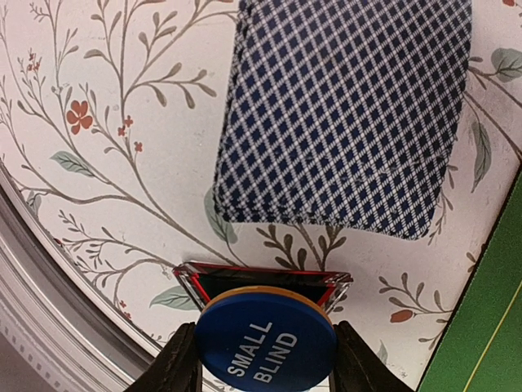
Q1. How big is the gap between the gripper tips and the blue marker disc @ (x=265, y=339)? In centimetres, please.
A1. 1.5 cm, roughly.

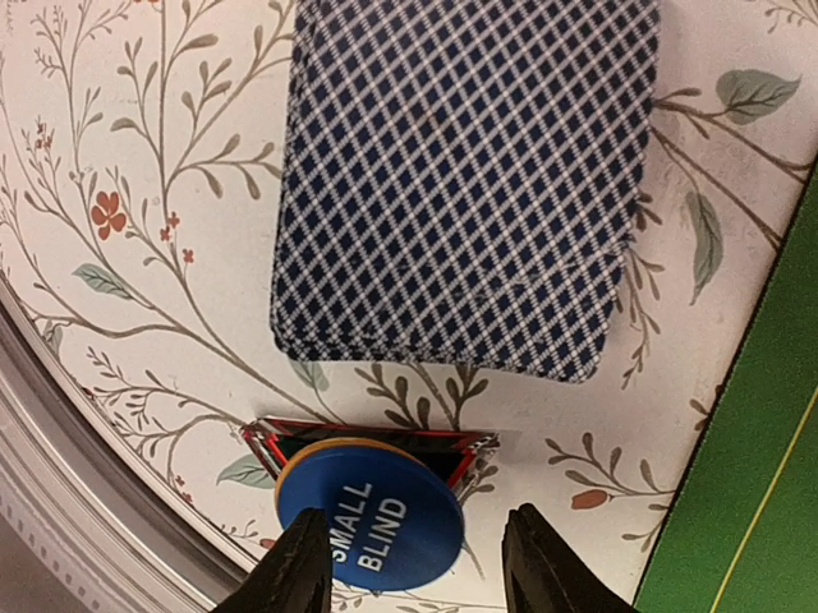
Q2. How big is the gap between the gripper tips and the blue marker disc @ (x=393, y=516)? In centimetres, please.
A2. 0.9 cm, roughly.

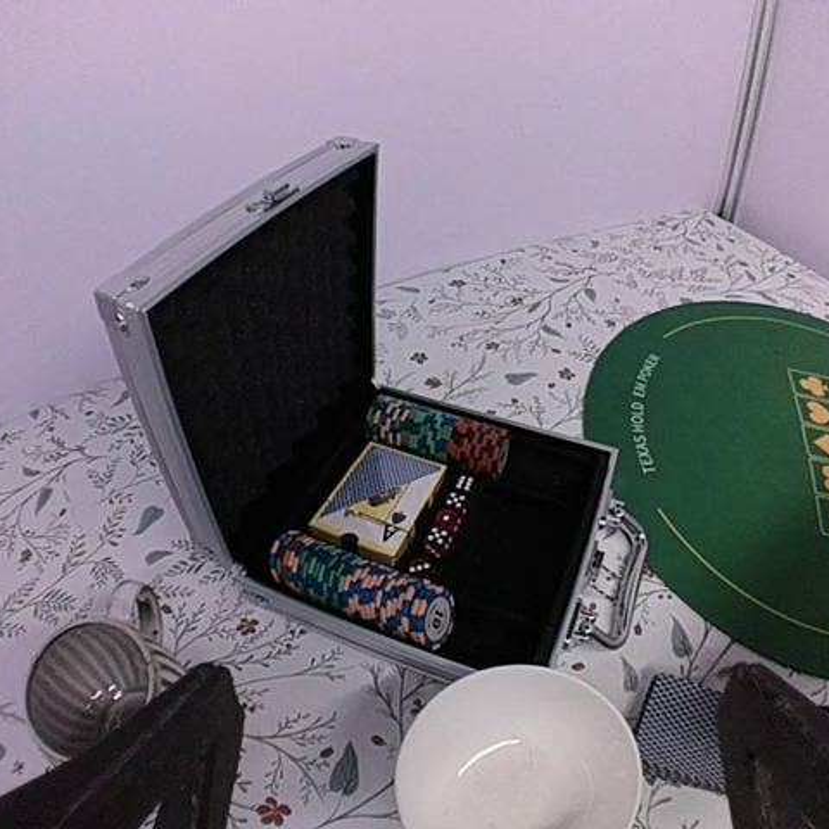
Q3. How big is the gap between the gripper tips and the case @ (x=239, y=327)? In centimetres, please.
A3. 24.4 cm, roughly.

